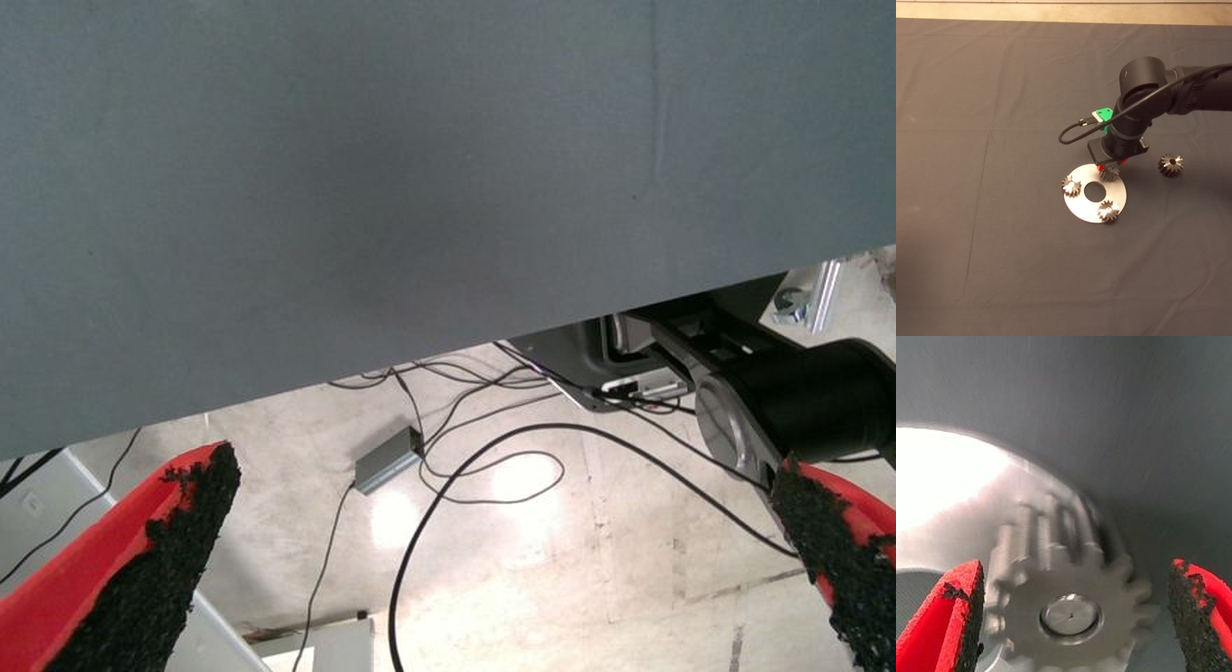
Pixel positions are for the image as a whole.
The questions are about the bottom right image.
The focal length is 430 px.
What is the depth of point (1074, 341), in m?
0.12
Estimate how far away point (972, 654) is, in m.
0.08
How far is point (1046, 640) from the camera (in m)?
0.11
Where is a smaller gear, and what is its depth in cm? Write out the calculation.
Location: (1068, 613)
Opposite edges: (1001, 528), (1111, 660)
Size in pixels = sqrt((1111 - 1001)^2 + (660 - 528)^2) = 172 px
True size ≈ 4.6 cm
Depth = focal length * true size / size in pixels = 430 * 4.6 / 172 = 11.5 cm
